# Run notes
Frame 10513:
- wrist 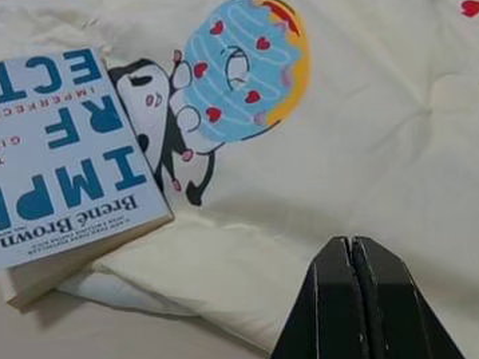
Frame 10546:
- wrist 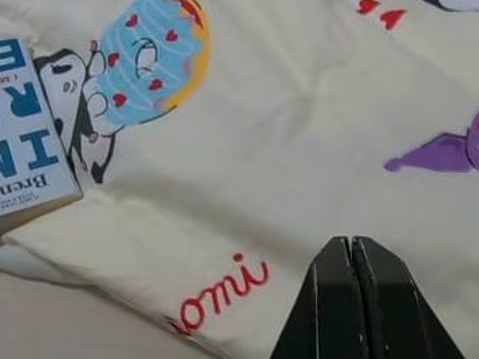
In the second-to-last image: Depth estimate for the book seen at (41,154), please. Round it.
approx. 45 centimeters
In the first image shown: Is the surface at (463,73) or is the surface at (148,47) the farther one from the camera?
the surface at (148,47)
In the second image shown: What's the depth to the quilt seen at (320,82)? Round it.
approx. 42 centimeters
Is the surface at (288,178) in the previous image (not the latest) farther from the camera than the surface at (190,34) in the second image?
no
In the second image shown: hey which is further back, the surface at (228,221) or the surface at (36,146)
the surface at (36,146)
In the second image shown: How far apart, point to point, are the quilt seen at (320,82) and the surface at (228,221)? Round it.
approx. 13 centimeters
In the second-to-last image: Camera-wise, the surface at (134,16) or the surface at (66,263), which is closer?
the surface at (66,263)
